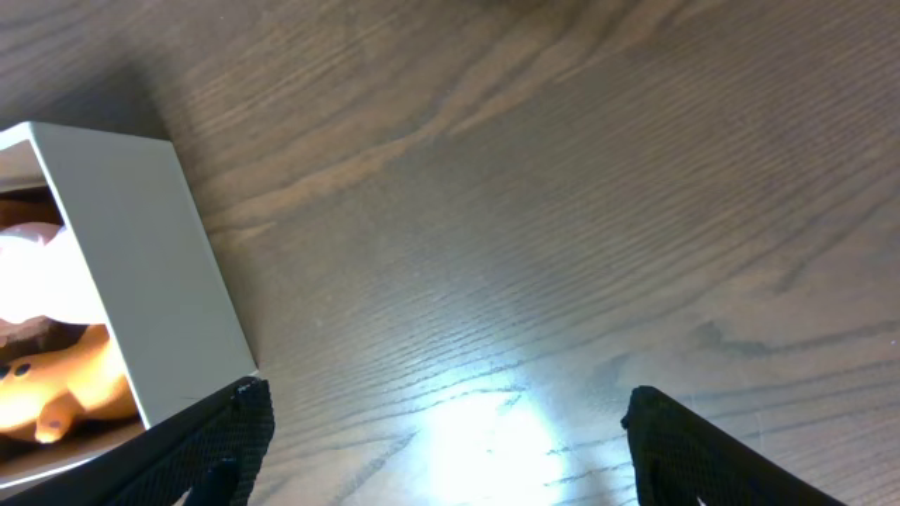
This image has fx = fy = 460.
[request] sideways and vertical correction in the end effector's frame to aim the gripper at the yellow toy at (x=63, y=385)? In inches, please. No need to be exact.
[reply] 10 inches left and 5 inches down
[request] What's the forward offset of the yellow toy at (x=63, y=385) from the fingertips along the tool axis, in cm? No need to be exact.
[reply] 16 centimeters
